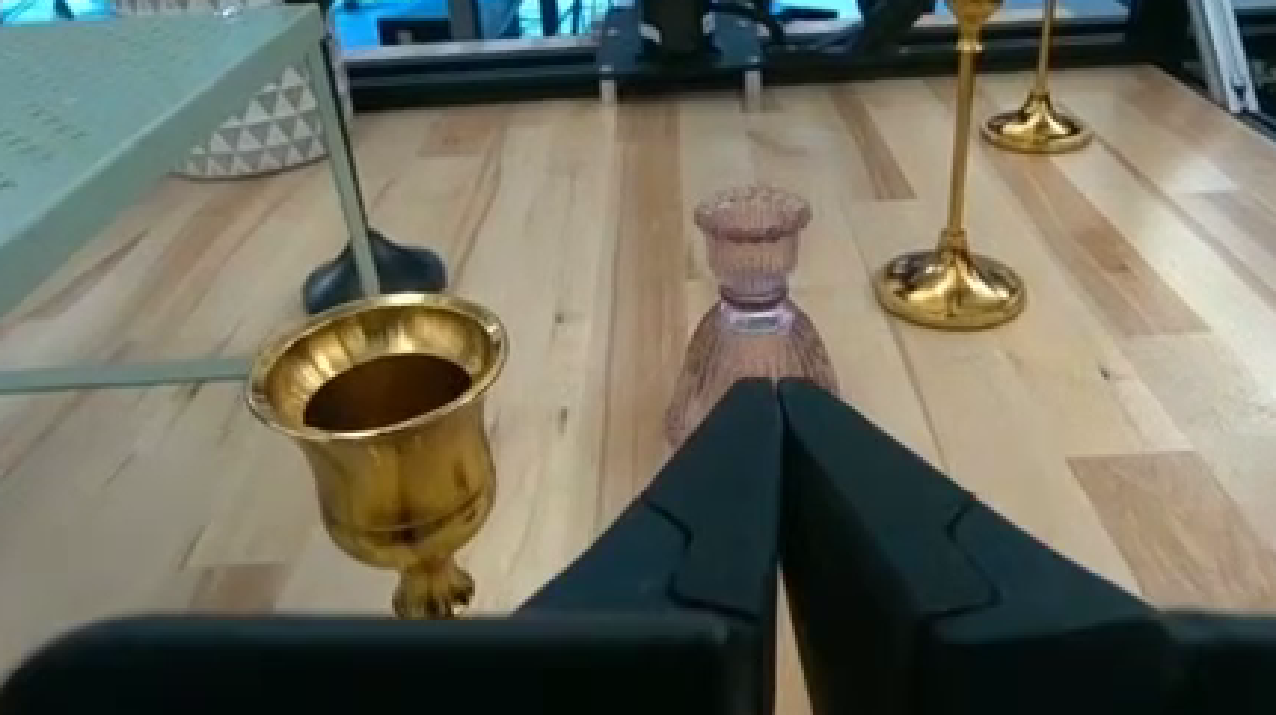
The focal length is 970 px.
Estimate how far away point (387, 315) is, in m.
0.14
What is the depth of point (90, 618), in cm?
30.0
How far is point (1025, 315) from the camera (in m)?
0.43
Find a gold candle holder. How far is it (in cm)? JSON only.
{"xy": [372, 381], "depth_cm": 13.3}
